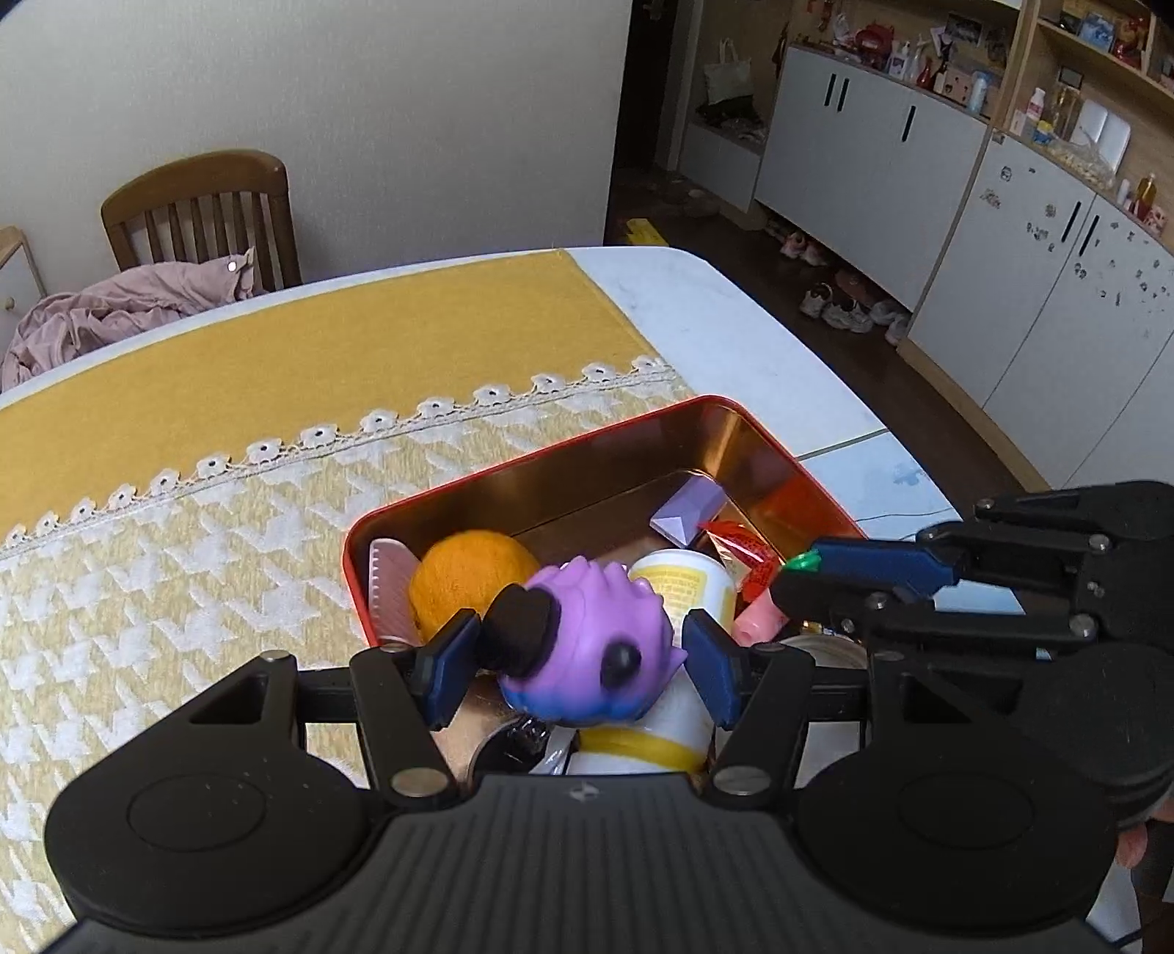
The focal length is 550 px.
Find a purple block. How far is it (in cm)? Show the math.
Location: (687, 510)
Edge pixels: (672, 495), (706, 525)
Size in the image = sqrt((706 - 672)^2 + (525 - 495)^2) = 45 px
Physical size: about 2.1 cm
Distance from the camera = focal length * physical size / size in the image = 550 * 2.1 / 45 = 25.7 cm
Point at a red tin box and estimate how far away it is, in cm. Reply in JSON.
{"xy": [514, 470], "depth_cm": 21.5}
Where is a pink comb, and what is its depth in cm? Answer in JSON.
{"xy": [389, 588], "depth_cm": 18.7}
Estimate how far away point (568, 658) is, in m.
0.128
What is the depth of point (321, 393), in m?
0.315
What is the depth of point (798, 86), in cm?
168.3
